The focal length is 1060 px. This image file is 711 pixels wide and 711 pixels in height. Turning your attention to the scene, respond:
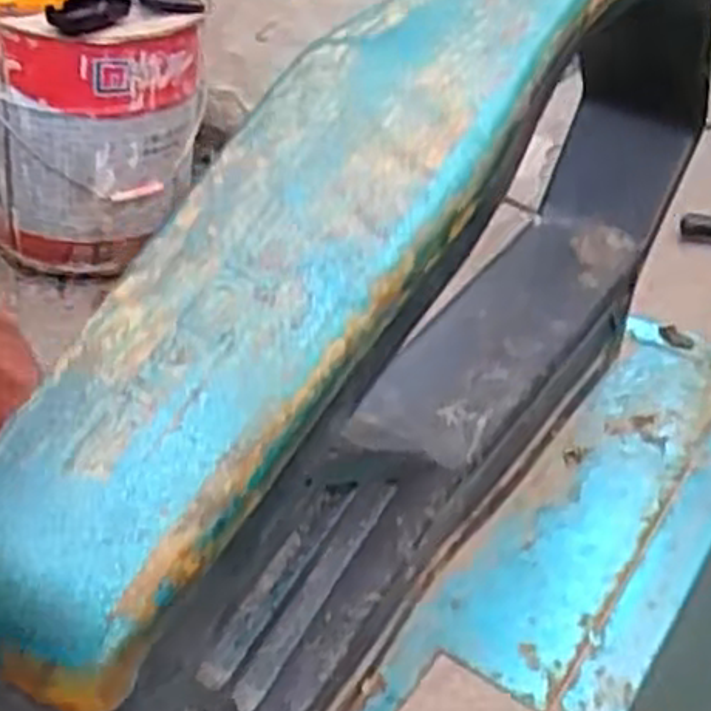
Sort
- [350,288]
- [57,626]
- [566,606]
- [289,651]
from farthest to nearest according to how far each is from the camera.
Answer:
[566,606] → [289,651] → [350,288] → [57,626]

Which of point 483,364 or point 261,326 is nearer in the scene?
point 261,326

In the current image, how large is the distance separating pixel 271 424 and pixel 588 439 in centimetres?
24.2

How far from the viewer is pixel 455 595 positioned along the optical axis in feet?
1.180

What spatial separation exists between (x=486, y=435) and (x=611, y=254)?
115 mm

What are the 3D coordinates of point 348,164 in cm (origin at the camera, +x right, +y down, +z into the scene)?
(-0.2, -4.0, 22.0)

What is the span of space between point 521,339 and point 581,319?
0.030 meters

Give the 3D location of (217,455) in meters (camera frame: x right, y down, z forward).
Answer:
(-0.025, 0.018, 0.194)

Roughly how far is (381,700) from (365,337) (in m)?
0.163

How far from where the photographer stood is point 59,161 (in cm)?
128.3

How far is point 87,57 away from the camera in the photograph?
1.198 metres

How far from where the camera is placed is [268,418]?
7.78 inches

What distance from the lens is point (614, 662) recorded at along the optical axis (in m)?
0.346

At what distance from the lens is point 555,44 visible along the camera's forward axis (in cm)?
24.5

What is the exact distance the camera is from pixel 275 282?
209 mm

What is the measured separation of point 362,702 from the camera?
33.0 centimetres

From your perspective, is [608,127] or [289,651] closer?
[289,651]

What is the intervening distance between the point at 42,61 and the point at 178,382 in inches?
43.66

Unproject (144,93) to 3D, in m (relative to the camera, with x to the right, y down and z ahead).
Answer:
(-0.255, -0.317, 1.249)

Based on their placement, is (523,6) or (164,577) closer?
(164,577)

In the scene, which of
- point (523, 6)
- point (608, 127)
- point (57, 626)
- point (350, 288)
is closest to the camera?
point (57, 626)

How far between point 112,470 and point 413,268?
0.071 meters

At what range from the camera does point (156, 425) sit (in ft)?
0.646
